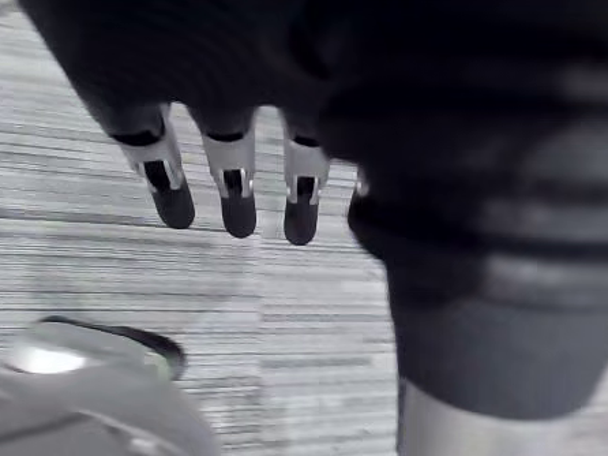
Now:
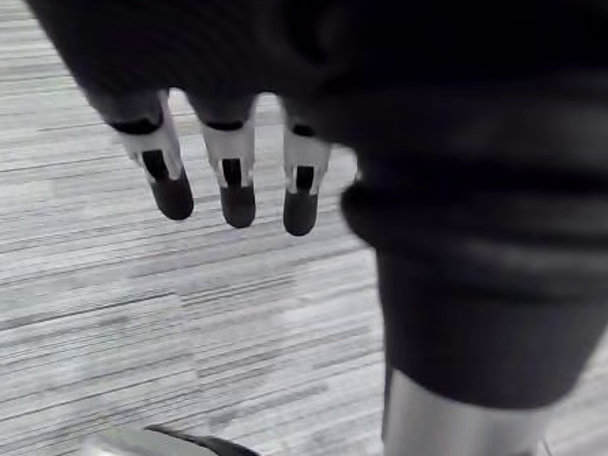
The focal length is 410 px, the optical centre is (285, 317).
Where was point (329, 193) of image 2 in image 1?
hidden
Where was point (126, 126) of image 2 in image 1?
on the gripper
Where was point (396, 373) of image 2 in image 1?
on the gripper
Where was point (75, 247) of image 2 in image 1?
hidden
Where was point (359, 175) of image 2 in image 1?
on the gripper
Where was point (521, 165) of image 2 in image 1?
on the gripper
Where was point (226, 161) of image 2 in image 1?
on the gripper
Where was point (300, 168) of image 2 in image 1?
on the gripper
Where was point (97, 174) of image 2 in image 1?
hidden
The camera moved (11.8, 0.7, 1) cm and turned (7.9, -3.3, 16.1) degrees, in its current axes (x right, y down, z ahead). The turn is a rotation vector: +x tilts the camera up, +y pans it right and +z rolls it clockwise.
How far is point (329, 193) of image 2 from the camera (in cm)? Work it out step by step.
Match in image 1: hidden, so can't triangulate
Estimated depth ≈ 66.1 cm
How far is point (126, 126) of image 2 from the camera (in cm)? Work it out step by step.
Match in image 1: it moves with the camera, so can't triangulate
Estimated depth ≈ 9.8 cm
